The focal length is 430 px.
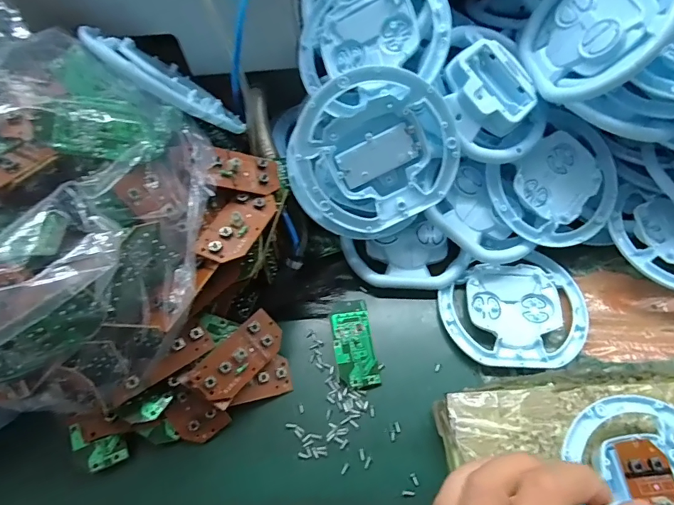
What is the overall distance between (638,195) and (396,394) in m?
0.25

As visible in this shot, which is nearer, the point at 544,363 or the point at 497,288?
the point at 544,363

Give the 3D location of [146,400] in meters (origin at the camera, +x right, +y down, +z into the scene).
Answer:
(-0.116, 0.091, 0.274)

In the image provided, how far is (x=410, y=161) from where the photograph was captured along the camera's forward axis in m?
0.29

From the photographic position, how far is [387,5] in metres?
0.29

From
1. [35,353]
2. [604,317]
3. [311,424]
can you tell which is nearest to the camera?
[35,353]

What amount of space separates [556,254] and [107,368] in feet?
1.06

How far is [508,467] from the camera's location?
17.4cm

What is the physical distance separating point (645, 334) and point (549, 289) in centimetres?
7.7

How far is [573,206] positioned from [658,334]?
113 millimetres

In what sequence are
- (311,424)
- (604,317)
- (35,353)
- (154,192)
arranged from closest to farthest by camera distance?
(35,353), (154,192), (311,424), (604,317)

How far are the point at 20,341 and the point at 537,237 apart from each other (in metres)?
0.32

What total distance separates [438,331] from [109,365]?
0.681 ft

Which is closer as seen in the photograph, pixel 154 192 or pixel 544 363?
pixel 154 192

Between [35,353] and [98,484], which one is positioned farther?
[98,484]

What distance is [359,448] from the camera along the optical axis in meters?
0.27

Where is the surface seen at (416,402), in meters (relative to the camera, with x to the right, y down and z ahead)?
(0.053, 0.100, 0.287)

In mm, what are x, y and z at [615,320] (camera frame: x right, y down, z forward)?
(211, 51, 314)

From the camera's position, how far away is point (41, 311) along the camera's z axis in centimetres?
20.2

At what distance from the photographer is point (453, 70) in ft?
0.97

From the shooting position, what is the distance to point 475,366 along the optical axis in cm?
29.9

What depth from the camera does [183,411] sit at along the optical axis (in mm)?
279

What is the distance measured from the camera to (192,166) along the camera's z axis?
26.3cm
